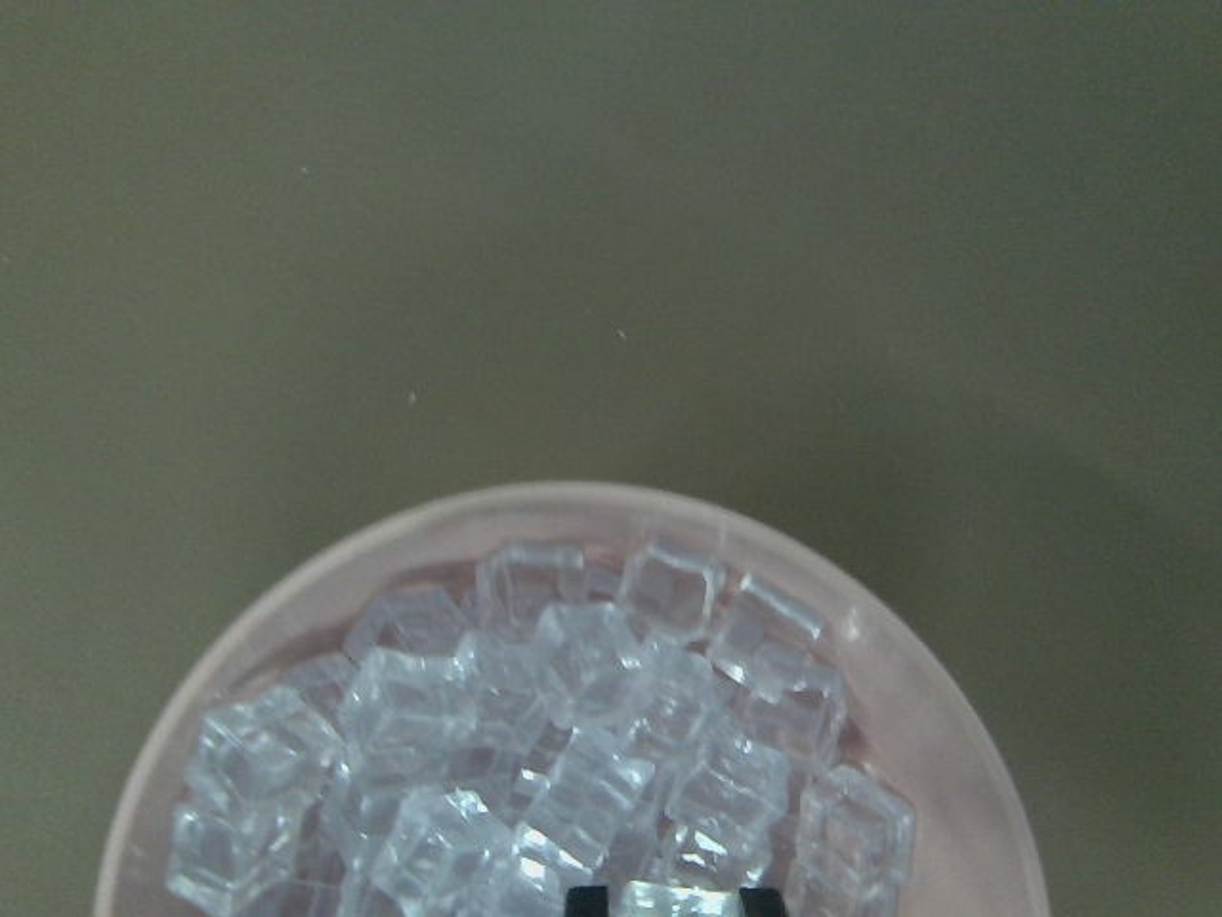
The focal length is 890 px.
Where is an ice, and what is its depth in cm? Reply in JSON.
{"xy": [669, 591], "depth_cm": 22.7}
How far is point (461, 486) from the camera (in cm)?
28.3
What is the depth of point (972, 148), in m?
0.285
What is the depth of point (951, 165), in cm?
28.4
